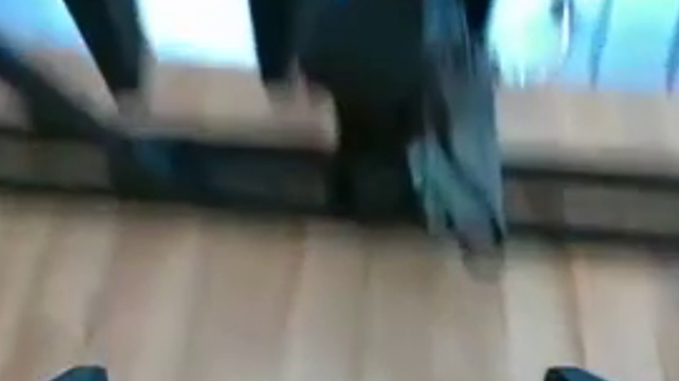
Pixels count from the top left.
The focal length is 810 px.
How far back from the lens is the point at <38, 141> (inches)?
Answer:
23.6 in
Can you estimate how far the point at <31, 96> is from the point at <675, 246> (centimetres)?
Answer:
43.3 cm
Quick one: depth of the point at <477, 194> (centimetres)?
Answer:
54.6 cm
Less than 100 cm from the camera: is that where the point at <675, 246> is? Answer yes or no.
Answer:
yes
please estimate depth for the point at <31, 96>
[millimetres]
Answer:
500 mm
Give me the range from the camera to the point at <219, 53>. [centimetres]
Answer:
70.8 cm
